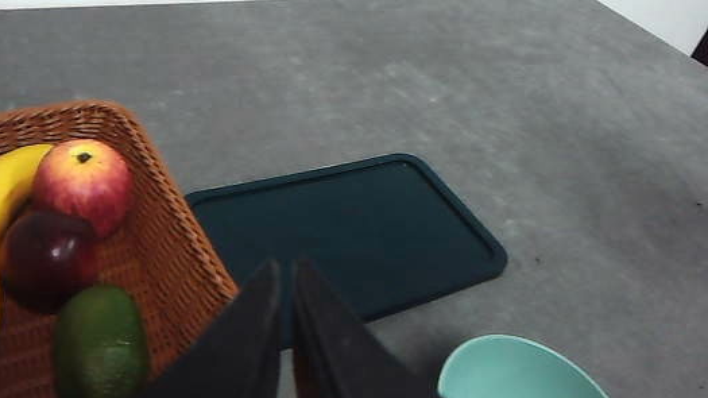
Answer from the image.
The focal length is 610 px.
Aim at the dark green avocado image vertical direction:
Down
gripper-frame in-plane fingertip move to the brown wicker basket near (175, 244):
Left: 8.0 cm, then down: 15.8 cm
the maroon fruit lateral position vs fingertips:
Left: 15.4 cm
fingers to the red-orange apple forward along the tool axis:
28.5 cm
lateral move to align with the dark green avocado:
Left: 10.6 cm
